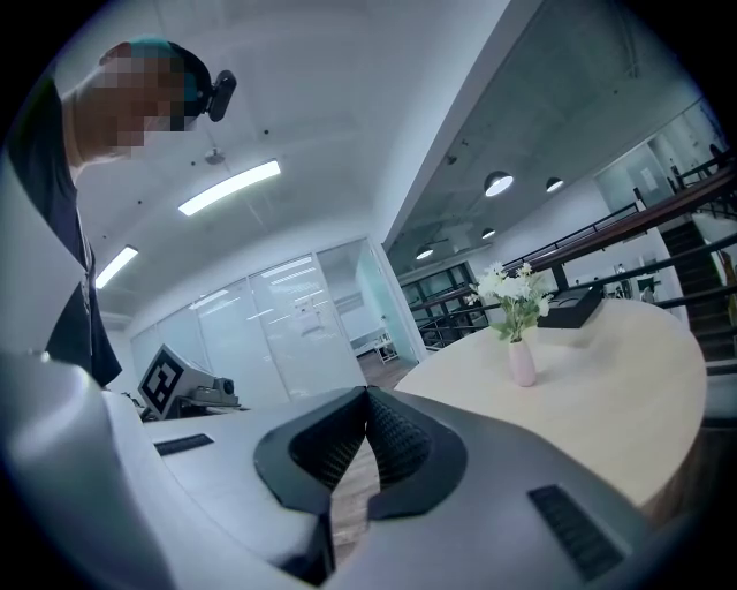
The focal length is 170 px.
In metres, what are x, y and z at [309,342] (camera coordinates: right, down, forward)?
(-0.843, 0.641, 2.347)

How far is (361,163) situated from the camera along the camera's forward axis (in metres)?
2.314

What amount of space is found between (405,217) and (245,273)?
2.477m

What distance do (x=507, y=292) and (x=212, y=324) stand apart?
3293 mm

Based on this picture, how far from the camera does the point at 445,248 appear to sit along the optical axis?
4.586m

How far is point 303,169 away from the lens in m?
2.167

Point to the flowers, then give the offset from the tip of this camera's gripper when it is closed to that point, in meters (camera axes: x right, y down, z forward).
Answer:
(513,287), offset (0.336, -0.076, 0.224)

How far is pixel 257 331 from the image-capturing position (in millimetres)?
2244

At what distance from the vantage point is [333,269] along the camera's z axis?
10.432 ft

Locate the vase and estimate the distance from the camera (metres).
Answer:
(521, 363), 0.326 metres

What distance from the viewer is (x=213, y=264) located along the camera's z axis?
7.387 ft

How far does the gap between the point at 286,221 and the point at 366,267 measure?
5.181 ft

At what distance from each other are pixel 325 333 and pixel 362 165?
262.2 centimetres

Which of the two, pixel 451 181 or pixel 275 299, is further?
pixel 451 181

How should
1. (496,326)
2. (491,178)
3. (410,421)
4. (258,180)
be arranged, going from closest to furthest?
(410,421) < (496,326) < (258,180) < (491,178)

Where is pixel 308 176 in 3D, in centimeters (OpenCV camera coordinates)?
(-94.1, -186.6, 230.2)

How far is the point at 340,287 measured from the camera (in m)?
3.744

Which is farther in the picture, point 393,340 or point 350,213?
point 393,340

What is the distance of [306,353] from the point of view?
2318 mm
